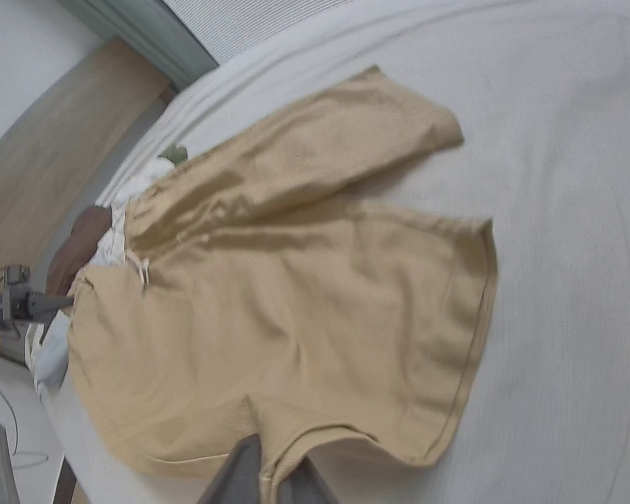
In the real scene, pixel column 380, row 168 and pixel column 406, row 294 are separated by 102 millimetres, point to point.
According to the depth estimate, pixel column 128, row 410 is 171 millimetres from the camera.
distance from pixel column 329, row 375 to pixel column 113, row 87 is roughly 1460 millimetres
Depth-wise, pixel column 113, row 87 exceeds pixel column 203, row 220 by 638 millimetres.
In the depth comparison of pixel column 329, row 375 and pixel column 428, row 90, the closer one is pixel column 329, row 375.
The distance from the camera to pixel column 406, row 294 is 166 millimetres.
